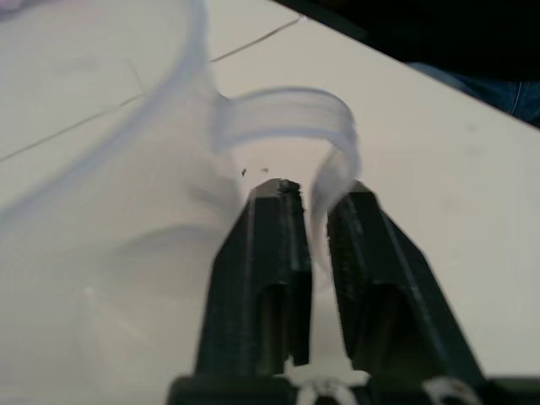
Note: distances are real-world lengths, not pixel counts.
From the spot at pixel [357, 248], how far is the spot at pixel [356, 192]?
1.5 cm
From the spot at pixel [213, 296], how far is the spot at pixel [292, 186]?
3.2 cm
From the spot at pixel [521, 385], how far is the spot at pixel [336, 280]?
3.5 cm
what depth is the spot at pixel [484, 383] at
5.6 cm
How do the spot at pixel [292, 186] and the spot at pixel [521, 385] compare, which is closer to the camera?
the spot at pixel [521, 385]
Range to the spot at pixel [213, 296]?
6.4 cm
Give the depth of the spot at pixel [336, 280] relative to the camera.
7.1 cm
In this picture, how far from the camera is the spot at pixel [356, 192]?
7.5 cm
